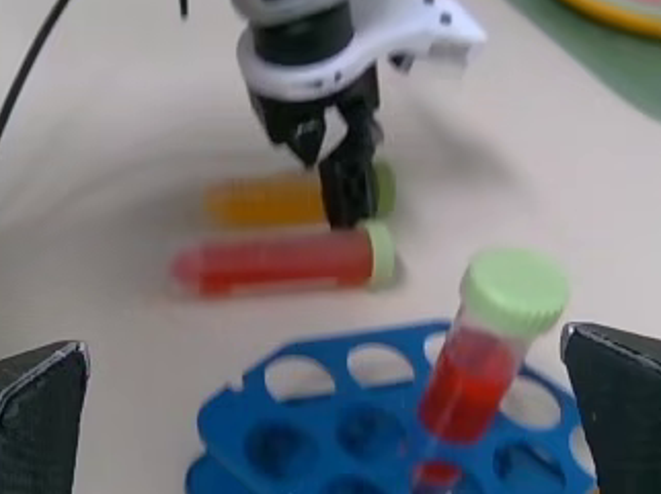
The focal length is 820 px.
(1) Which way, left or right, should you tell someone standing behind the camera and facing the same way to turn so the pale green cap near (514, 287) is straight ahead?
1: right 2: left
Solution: 1: right
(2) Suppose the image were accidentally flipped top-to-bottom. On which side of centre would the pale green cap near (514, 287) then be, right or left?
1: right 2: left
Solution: 1: right
